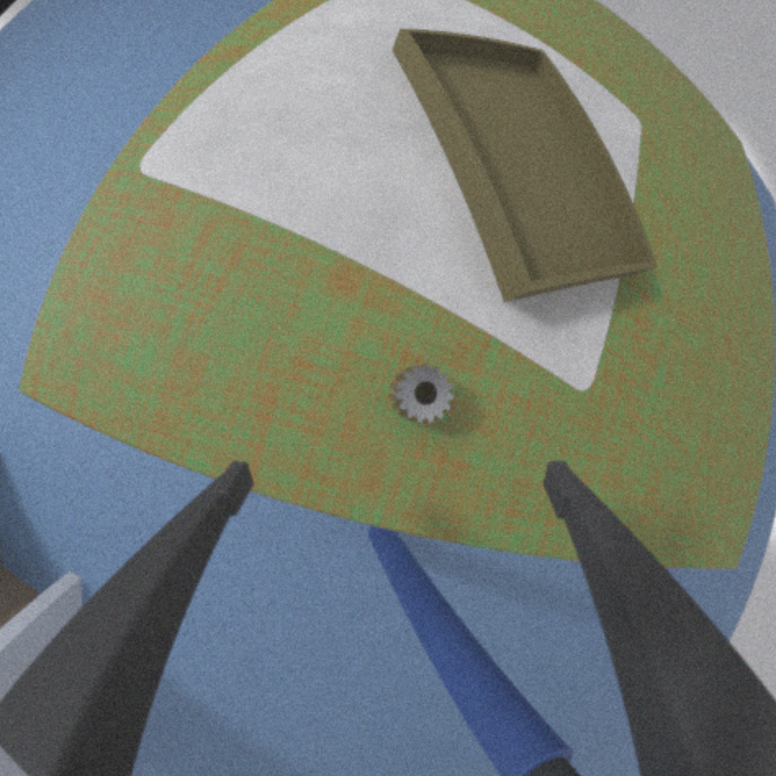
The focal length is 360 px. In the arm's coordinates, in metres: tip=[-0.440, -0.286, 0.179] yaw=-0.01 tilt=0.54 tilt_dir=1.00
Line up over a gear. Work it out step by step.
Gear: pixel (433, 393)
Going straight down, the gripper lands at: (360, 447)
Offset right in the picture: about 0.039 m
Offset up in the picture: about 0.030 m
Picture right, in the arm's axes = (cos(yaw), sin(yaw)) = (cos(-0.01), sin(-0.01)) = (1.000, -0.010)
Picture up, in the arm's axes = (-sin(yaw), cos(yaw)) = (0.010, 1.000)
Move = offset right * picture right + offset up * picture up = 0.039 * (1.000, -0.010) + 0.030 * (0.010, 1.000) = (0.039, 0.030) m
Target = tip + move = (-0.440, -0.286) + (0.039, 0.030) = (-0.401, -0.256) m
Length of the move = sqrt(0.039^2 + 0.030^2) = 0.049 m
Already lined up (within 0.02 m)? 0.049 >= 0.02, so no
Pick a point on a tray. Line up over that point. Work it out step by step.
Tray: pixel (526, 162)
Going straight down, the gripper lands at: (360, 447)
Offset right in the picture: about 0.126 m
Offset up in the picture: about 0.218 m
Picture right, in the arm's axes = (cos(yaw), sin(yaw)) = (cos(-0.01), sin(-0.01)) = (1.000, -0.010)
Picture up, in the arm's axes = (-sin(yaw), cos(yaw)) = (0.010, 1.000)
Move = offset right * picture right + offset up * picture up = 0.126 * (1.000, -0.010) + 0.218 * (0.010, 1.000) = (0.128, 0.217) m
Target = tip + move = (-0.440, -0.286) + (0.128, 0.217) = (-0.312, -0.069) m
Length of the move = sqrt(0.128^2 + 0.217^2) = 0.252 m
Already lined up (within 0.02 m)? 0.252 >= 0.02, so no
